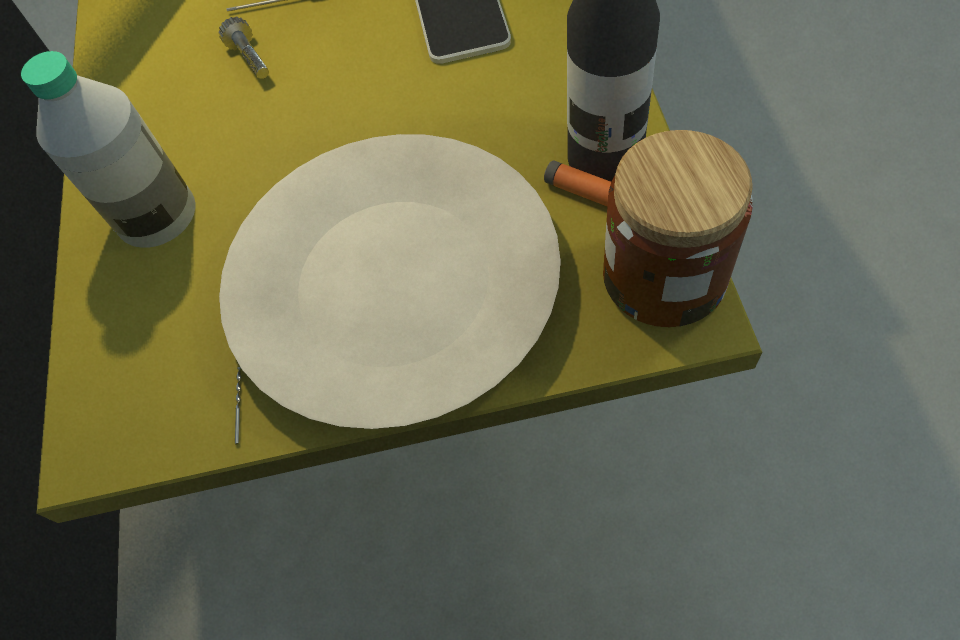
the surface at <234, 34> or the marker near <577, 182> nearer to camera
the marker near <577, 182>
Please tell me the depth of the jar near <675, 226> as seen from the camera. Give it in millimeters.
approximately 467 mm
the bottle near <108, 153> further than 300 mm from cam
yes
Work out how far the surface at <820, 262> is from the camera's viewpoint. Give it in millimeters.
approximately 1283 mm
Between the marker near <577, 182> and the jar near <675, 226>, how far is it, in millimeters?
approximately 156 mm
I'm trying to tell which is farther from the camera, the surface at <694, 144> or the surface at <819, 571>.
the surface at <819, 571>
